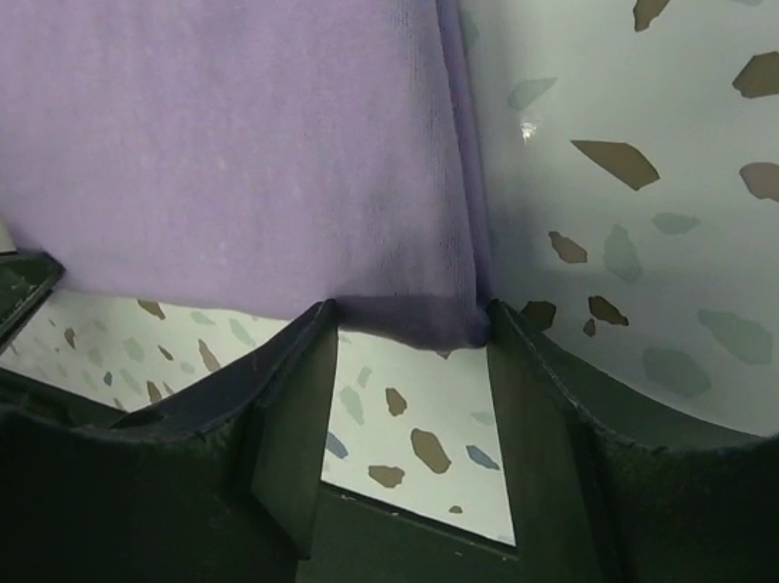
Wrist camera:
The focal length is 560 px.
<question>What is the current distance between the fingertips and the lavender cloth at (x=200, y=103)? Use m. A rough figure will do.</question>
<answer>It's 0.09 meters.</answer>
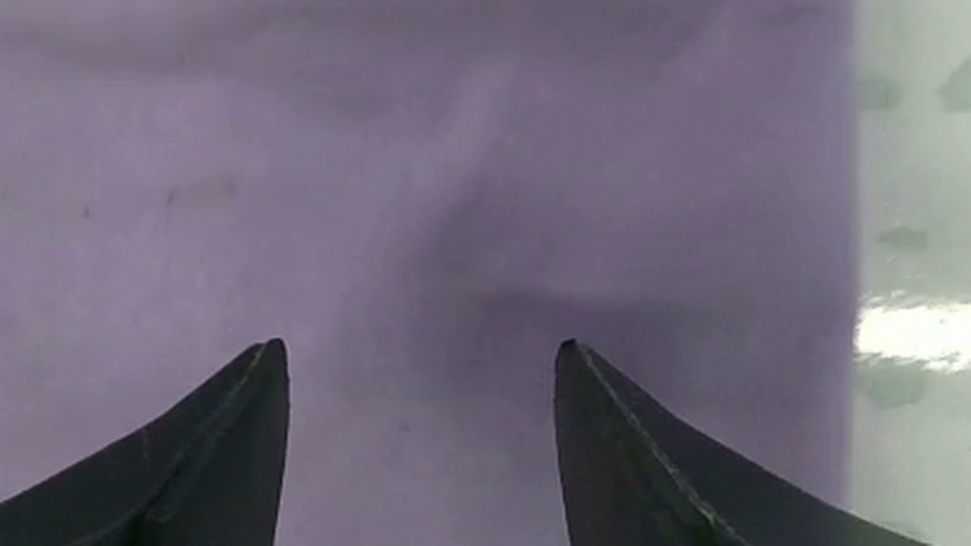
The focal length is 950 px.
<question>What is the current distance between the fingertips and the purple cloth at (x=433, y=76)? Use m. A rough figure will do.</question>
<answer>It's 0.06 meters.</answer>
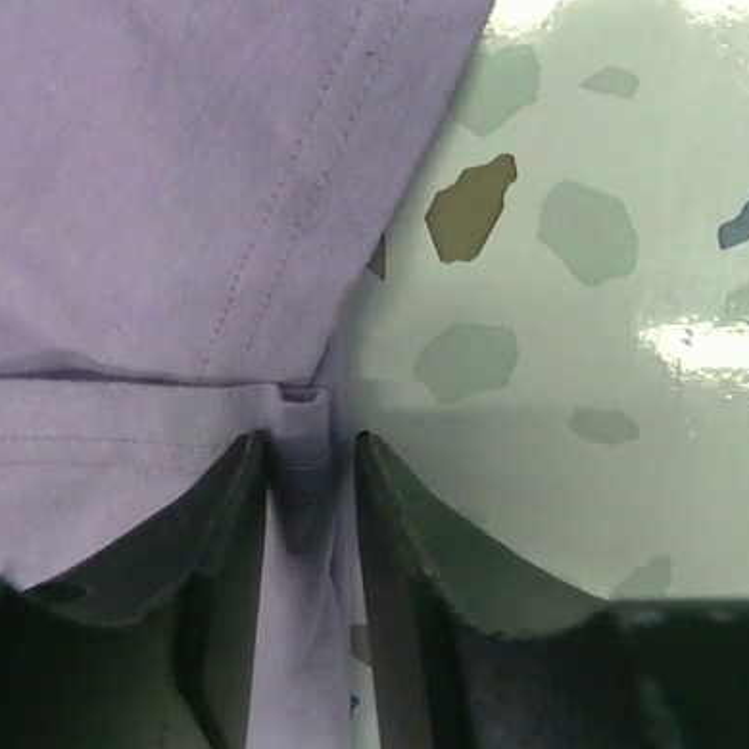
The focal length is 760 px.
<question>What is the current distance between the fingertips and the lavender cloth at (x=25, y=139)? Use m. A rough figure will do.</question>
<answer>It's 0.08 meters.</answer>
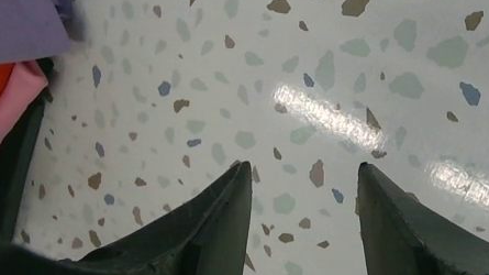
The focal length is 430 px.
<question>What is the current distance between the fingertips and the lavender cloth at (x=2, y=13)? Use m. A rough figure will do.</question>
<answer>It's 0.35 meters.</answer>
